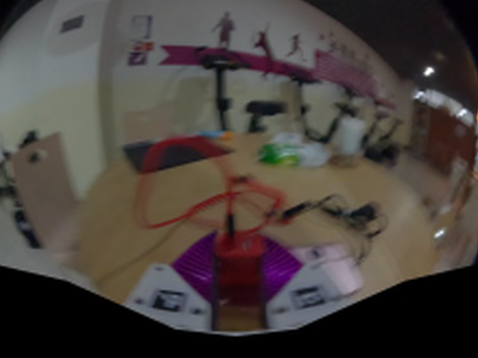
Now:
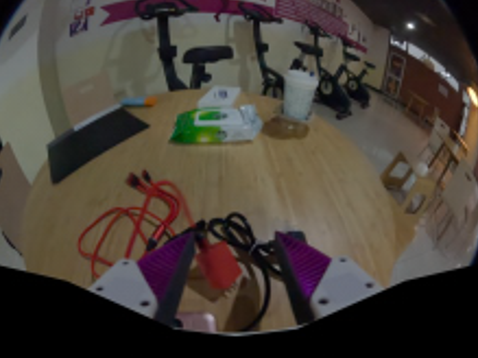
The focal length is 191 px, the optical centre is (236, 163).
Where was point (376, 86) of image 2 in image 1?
[405, 142]
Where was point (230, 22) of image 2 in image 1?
[276, 82]
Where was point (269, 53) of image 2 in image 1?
[311, 113]
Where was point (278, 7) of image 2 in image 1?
[317, 68]
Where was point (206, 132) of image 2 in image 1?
[289, 156]
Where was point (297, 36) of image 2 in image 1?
[334, 97]
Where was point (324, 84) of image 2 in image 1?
hidden
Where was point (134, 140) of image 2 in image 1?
[224, 158]
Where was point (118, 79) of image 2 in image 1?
[172, 121]
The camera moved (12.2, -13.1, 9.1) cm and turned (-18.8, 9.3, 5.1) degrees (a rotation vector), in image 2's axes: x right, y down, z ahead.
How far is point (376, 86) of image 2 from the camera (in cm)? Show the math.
In image 1: (405, 142)
Lens distortion: too large to triangulate
Depth by eye ≈ 503.5 cm
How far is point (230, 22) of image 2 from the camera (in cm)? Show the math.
In image 1: (276, 82)
Lens distortion: too large to triangulate
Depth by eye ≈ 179.0 cm
